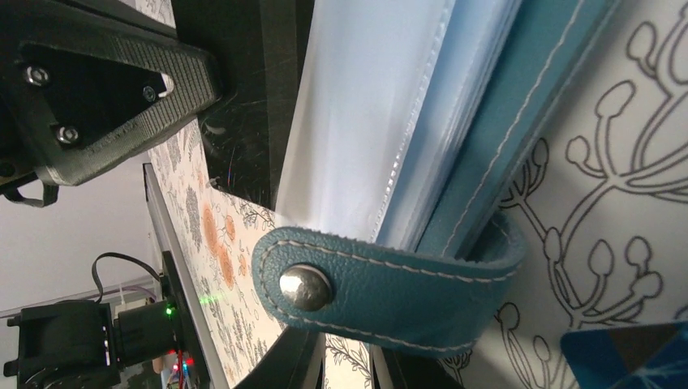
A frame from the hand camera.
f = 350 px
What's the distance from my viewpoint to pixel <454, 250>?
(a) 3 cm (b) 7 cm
b
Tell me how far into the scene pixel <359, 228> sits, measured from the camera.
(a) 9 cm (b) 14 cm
a
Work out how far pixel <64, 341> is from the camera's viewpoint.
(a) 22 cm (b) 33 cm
b
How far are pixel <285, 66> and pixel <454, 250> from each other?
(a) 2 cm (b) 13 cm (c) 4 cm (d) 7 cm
d
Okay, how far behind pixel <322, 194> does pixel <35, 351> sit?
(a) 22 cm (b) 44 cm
a
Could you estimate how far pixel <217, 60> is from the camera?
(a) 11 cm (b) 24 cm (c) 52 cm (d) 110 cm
a
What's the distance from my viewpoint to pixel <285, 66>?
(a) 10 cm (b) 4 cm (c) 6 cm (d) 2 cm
a
